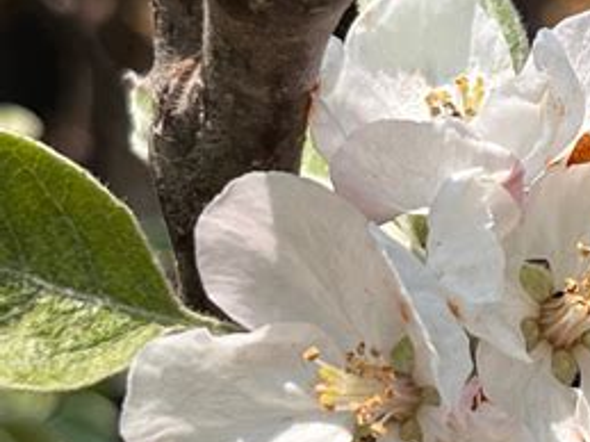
What's the distance to the spot at 481,415 from the camera position?
(A) 26.6 centimetres
(B) 241.7 centimetres
(C) 115.9 centimetres
(D) 55.5 centimetres
A
How far does the white apple blossom at 331,397 lie from the point of view of this shot?
(A) 54.2 centimetres
(B) 27.5 centimetres
(C) 13.9 centimetres
(D) 106.9 centimetres
B
What depth does the camera see the flower center at 584,304 at?
(A) 18.7 centimetres
(B) 8.3 centimetres
(C) 12.5 centimetres
(D) 28.1 centimetres
D
I want to know how far the flower center at 584,304 is from the white apple blossom at 331,397.
2.8 centimetres.
Find the distance between the white petal at 233,415 and the camera.
(A) 15.7 centimetres
(B) 9.1 centimetres
(C) 27.0 centimetres
C
